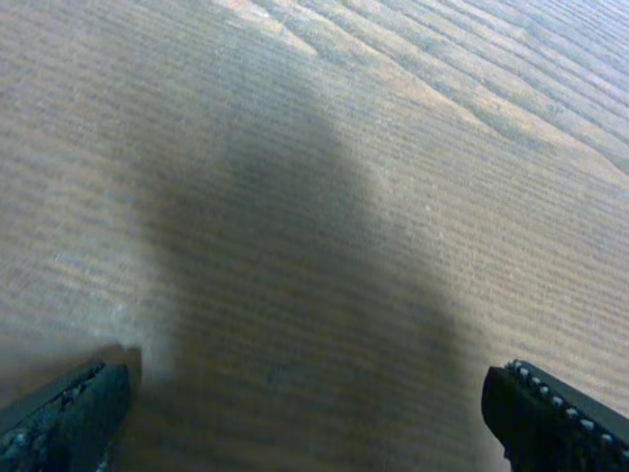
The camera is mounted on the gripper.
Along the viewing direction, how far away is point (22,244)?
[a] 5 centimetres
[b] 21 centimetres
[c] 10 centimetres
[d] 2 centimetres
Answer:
[c] 10 centimetres
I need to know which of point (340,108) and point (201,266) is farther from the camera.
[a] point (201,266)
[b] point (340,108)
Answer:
[b] point (340,108)
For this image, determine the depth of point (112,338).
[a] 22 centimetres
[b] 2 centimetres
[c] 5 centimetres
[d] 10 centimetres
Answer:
[d] 10 centimetres
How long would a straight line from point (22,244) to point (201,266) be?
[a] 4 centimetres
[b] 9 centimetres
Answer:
[a] 4 centimetres
